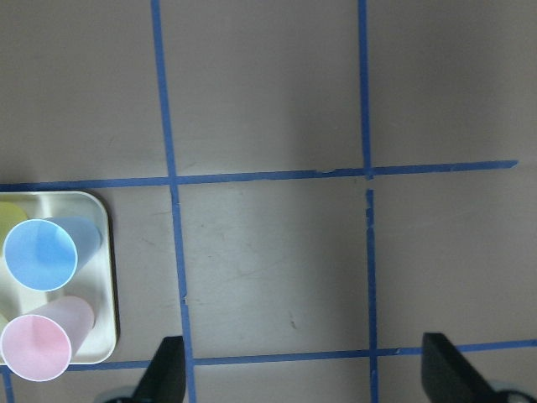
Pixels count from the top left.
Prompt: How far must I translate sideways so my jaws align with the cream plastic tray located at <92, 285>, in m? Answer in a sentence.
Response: I need to move sideways to line up with the cream plastic tray located at <92, 285>, and the move is 0.239 metres to the left.

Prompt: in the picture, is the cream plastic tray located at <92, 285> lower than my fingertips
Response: No.

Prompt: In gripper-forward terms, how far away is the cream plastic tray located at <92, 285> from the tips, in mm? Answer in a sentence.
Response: Moving straight along its axis, the tool tip reaches the level of the cream plastic tray located at <92, 285> after 320 millimetres.

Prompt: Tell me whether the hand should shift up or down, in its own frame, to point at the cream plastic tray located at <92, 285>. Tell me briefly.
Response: Go down.

